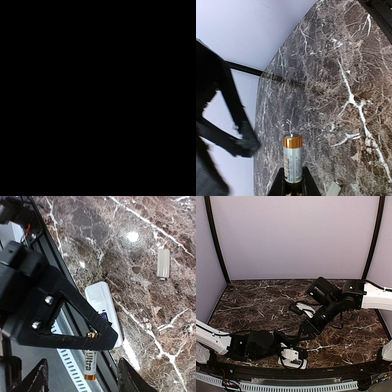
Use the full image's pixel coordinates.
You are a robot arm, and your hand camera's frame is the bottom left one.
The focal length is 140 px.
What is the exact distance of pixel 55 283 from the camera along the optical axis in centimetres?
10.1

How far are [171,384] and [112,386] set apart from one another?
13.0 centimetres

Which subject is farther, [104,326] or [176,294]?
[176,294]

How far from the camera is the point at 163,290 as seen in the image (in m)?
0.24

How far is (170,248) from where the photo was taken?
23.7cm

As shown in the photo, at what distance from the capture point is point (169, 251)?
237 millimetres

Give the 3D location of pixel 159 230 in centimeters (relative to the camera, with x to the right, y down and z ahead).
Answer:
(12.7, -12.6, 24.5)

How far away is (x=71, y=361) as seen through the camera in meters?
0.31

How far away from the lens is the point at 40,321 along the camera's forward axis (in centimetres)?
9.5

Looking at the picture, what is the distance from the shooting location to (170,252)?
23.8 centimetres

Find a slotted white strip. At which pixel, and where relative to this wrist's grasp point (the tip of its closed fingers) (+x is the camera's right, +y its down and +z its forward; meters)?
[71,369], offset (-0.050, 0.135, 0.213)

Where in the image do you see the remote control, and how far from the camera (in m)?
(103, 308), 0.264 m

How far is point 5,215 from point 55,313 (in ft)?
1.14

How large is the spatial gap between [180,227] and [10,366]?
339mm

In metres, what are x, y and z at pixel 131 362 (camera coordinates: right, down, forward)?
(0.071, 0.139, 0.260)

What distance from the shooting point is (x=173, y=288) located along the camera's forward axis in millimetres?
236

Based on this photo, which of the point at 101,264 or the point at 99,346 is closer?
the point at 99,346

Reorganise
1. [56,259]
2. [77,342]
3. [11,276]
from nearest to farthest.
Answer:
1. [11,276]
2. [77,342]
3. [56,259]

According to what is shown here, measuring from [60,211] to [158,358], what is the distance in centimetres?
43.0
